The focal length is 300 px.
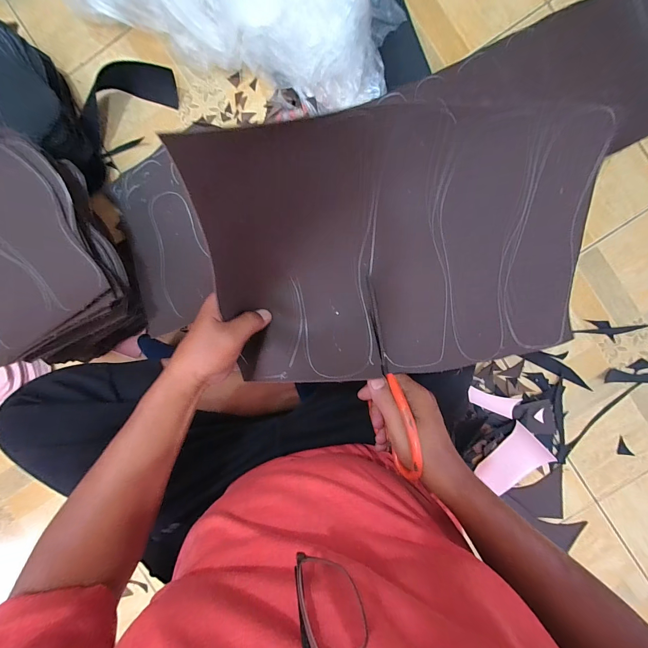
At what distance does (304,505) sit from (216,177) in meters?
0.286

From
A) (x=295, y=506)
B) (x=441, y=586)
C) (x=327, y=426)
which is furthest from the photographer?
(x=327, y=426)

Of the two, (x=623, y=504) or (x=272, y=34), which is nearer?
(x=272, y=34)

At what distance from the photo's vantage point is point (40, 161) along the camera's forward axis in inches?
16.34

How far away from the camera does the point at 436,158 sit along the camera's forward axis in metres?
0.282

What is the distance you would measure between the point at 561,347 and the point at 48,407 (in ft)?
2.579

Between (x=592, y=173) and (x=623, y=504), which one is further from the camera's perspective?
(x=623, y=504)

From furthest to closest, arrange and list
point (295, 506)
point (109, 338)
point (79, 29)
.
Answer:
point (79, 29)
point (109, 338)
point (295, 506)

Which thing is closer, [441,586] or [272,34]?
[441,586]

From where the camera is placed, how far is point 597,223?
0.523m

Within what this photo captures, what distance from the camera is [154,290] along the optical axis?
0.494 metres

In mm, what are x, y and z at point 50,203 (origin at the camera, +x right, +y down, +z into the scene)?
(-386, -171, 418)

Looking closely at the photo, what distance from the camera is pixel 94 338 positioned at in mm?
455

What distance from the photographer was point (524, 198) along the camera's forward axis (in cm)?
31.3

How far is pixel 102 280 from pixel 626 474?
35.82 inches

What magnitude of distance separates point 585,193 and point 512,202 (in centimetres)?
8.7

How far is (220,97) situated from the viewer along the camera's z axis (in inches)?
21.24

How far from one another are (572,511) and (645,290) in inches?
16.15

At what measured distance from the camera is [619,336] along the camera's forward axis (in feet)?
1.720

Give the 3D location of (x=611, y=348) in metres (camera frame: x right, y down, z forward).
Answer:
(0.509, 0.044, 0.522)

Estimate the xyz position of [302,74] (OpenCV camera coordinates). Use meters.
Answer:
(-0.035, -0.411, 0.487)

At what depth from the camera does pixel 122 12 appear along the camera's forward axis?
479 millimetres

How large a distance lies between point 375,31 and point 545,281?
509 millimetres
